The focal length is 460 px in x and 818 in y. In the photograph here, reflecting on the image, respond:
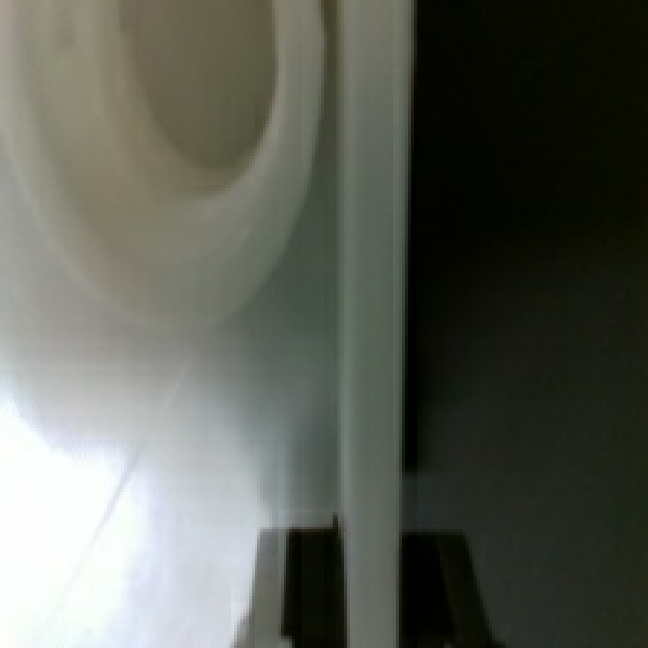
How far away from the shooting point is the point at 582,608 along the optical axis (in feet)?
0.378

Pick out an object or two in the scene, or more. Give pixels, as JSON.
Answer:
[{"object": "dark tabletop", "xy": [536, 290]}, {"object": "round socket", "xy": [175, 146]}]

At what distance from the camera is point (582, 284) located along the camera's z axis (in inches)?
3.87

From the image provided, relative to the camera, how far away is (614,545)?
4.41 inches

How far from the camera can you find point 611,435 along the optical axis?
0.347 feet

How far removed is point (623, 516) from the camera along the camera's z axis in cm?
11.0

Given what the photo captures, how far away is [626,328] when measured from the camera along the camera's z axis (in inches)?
3.96
